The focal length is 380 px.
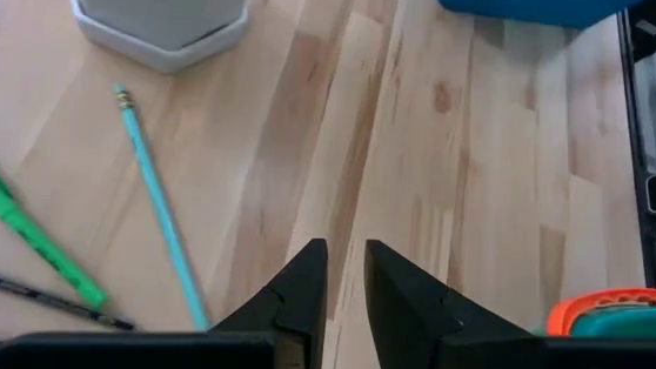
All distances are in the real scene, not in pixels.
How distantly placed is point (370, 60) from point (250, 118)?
0.13 m

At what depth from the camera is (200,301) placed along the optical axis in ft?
0.80

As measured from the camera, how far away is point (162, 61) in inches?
10.63

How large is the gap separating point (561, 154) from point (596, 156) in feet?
0.17

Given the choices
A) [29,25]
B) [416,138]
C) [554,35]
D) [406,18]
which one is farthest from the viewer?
[554,35]

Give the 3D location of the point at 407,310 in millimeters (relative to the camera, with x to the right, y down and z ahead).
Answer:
(15, 24, 71)

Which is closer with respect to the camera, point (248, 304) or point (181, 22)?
point (248, 304)

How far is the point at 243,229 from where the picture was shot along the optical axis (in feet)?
0.88

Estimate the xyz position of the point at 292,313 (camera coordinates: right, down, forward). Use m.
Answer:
(-0.006, 0.022, 0.064)

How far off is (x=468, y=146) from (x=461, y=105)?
0.146 feet

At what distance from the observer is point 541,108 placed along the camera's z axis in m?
0.42

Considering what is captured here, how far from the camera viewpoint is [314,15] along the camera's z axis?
0.35m

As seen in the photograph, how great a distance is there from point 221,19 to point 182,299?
0.20 metres

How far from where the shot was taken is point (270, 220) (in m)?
0.28

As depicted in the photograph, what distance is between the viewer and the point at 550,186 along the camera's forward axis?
1.266 feet

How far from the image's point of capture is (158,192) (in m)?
0.25

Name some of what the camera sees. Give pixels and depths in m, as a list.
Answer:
- green pen (19, 222): 0.214 m
- dark pencil (33, 294): 0.209 m
- teal pencil (159, 207): 0.248 m

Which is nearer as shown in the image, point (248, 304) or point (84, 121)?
point (248, 304)
